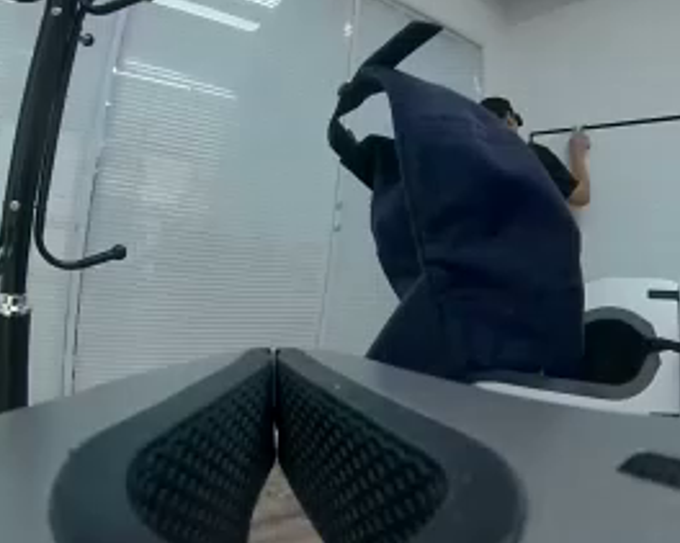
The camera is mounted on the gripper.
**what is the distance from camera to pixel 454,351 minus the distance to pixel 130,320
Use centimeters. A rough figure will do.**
-113 cm.

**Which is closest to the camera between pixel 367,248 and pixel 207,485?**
Pixel 207,485.

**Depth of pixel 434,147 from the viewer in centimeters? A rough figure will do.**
18 cm.

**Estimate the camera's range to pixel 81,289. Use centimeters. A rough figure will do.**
120 cm.

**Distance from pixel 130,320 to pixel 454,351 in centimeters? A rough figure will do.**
139 cm.

